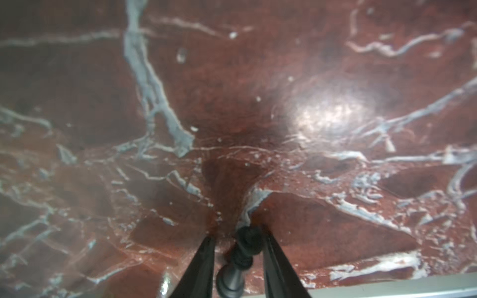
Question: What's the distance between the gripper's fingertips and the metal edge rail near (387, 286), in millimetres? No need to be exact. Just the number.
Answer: 113

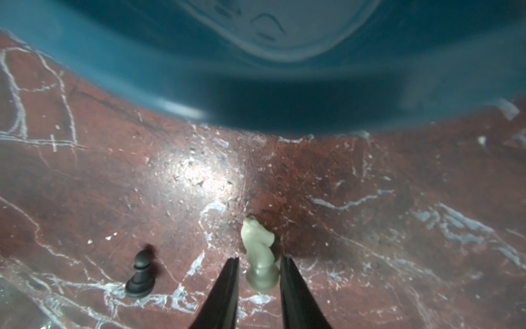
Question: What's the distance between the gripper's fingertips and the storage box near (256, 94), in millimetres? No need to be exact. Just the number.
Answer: 79

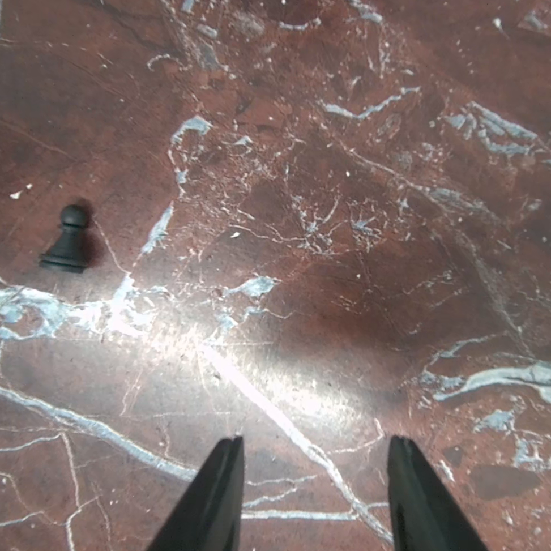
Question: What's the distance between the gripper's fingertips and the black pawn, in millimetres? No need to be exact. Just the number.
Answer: 118

